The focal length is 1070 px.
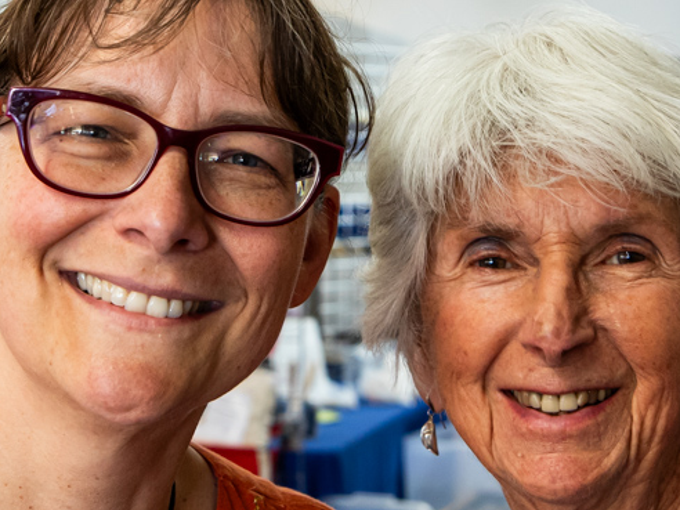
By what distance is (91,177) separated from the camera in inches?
43.4

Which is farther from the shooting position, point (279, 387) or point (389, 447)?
point (389, 447)

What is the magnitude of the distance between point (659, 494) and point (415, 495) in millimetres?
2712

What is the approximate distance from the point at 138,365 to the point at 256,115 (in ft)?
0.98

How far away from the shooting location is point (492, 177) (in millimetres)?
1333

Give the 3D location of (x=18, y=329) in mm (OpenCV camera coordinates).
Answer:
(-341, 79, 1137)

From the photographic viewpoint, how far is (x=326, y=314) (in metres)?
5.29

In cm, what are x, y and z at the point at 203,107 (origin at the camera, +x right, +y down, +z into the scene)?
(-14, -16, 113)

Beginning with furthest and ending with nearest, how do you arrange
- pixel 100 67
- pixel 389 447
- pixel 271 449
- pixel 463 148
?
pixel 389 447
pixel 271 449
pixel 463 148
pixel 100 67

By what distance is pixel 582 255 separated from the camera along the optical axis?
1313 millimetres

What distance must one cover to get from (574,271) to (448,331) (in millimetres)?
194

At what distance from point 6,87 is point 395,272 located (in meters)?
0.58

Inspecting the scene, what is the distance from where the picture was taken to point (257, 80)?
1.19 meters

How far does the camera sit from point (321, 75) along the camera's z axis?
1.26 metres

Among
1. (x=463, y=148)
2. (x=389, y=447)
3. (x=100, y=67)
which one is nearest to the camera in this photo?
(x=100, y=67)

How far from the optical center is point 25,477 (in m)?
1.21

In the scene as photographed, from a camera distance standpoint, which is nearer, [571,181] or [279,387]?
[571,181]

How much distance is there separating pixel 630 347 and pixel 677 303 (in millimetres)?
84

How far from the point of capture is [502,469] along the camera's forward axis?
4.53 feet

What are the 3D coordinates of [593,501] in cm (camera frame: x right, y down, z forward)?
(33, 32, 137)

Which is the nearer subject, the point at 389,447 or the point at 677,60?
the point at 677,60

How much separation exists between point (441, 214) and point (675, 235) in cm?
30

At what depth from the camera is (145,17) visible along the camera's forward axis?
114 centimetres
